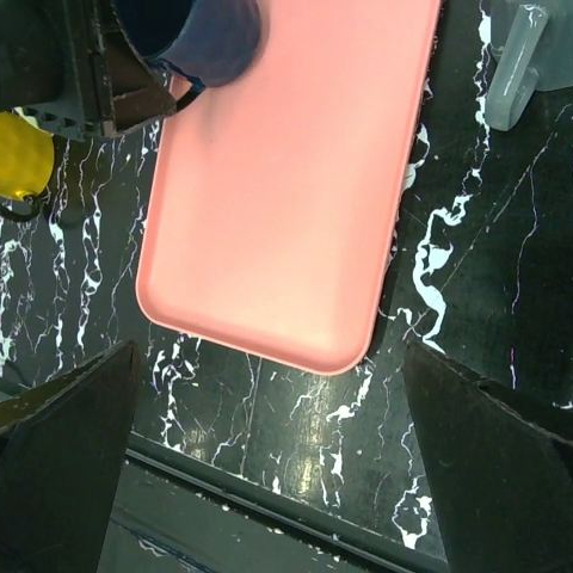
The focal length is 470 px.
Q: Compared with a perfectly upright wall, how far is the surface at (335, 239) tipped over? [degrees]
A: Approximately 89 deg.
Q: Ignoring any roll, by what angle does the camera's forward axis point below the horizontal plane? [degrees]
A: Approximately 64 deg.
